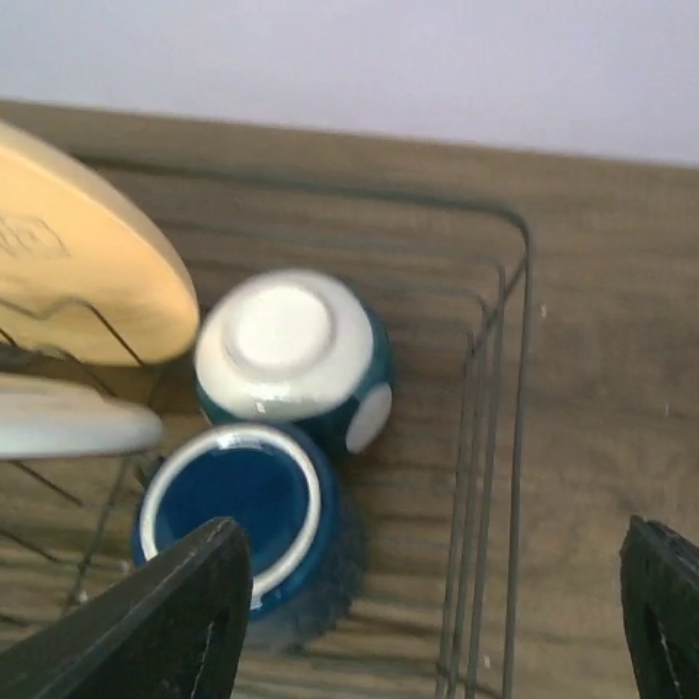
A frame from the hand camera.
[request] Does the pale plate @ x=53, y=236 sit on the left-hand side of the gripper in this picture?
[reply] Yes
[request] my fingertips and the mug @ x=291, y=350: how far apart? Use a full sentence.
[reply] From the fingertips, the distance to the mug @ x=291, y=350 comes to 20.7 centimeters.
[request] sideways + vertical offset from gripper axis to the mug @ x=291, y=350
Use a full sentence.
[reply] The in-plane displacement from the gripper axis to the mug @ x=291, y=350 amounts to 7.2 centimeters to the left and 5.1 centimeters down.
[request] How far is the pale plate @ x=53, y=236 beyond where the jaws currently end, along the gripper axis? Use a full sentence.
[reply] The approach depth from the fingertips to the pale plate @ x=53, y=236 is about 21.3 centimeters.
